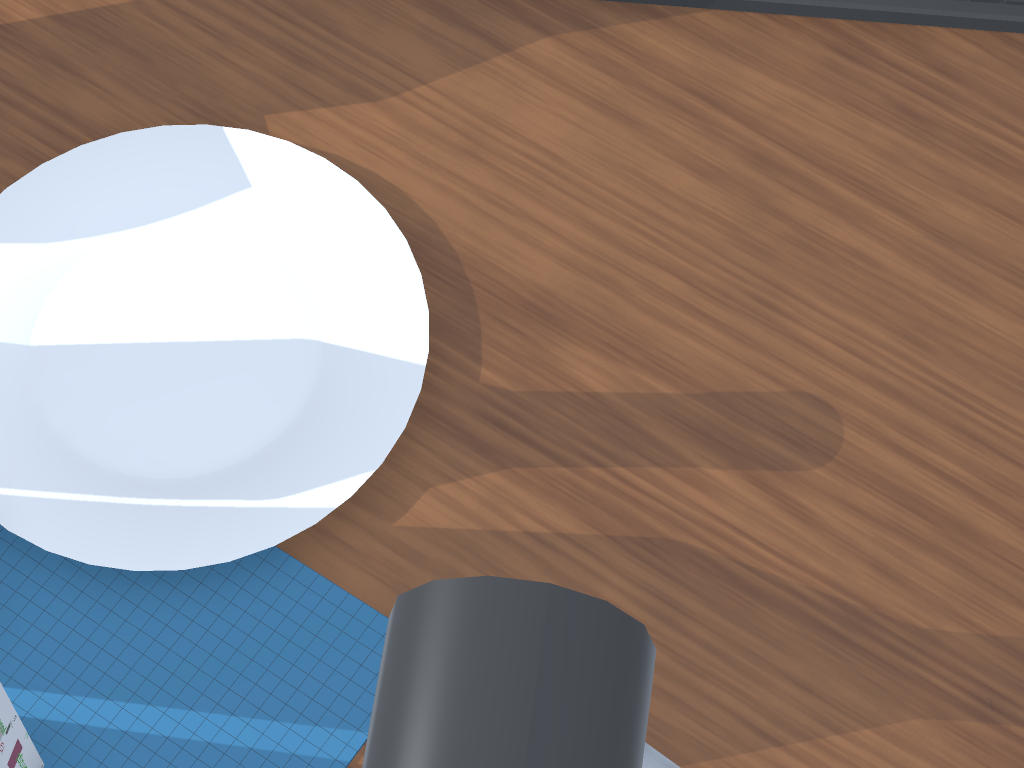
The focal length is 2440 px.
What's the depth to the plate at pixel (x=197, y=346), in m? Reply in plain English.
In camera coordinates, the plate at pixel (x=197, y=346) has a depth of 1.24 m.

Need depth of the surface at (x=733, y=634) from the camera. In m, please. Reply in plain English.
Relative to the camera, the surface at (x=733, y=634) sits at a depth of 1.16 m.

Taking depth into account, what's the distance between the surface at (x=733, y=634) and the plate at pixel (x=197, y=346), in m? Reply in plain English.
The distance separating the surface at (x=733, y=634) and the plate at pixel (x=197, y=346) is roughly 0.31 m.

Tell me the distance between the camera and the surface at (x=145, y=290). In m, please. Reply in plain English.
Looking through the camera, the surface at (x=145, y=290) is about 1.25 m away.

